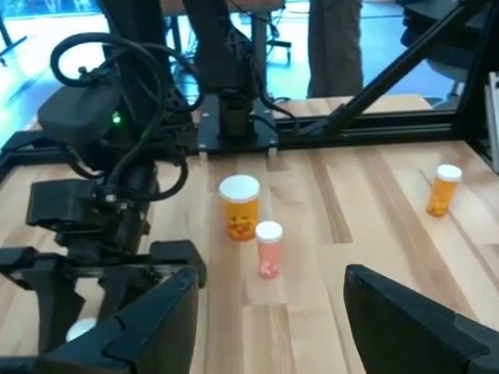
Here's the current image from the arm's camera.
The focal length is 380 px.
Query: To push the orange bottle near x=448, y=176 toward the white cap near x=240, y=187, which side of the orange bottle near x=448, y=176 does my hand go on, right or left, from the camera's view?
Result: right
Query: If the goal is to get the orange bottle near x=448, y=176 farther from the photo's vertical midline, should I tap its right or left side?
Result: left
